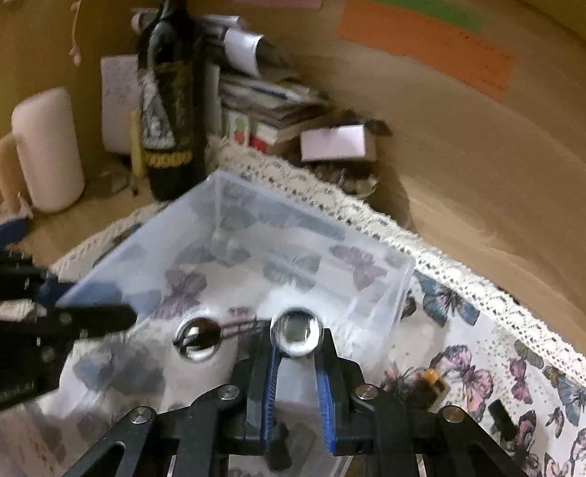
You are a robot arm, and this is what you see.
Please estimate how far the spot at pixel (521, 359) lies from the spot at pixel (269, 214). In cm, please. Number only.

29.6

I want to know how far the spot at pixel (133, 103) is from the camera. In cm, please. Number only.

31.1

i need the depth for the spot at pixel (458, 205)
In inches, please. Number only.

12.2

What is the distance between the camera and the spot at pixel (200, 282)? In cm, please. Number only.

22.5

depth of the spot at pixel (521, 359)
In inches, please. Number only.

8.2

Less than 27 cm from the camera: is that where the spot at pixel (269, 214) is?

Yep

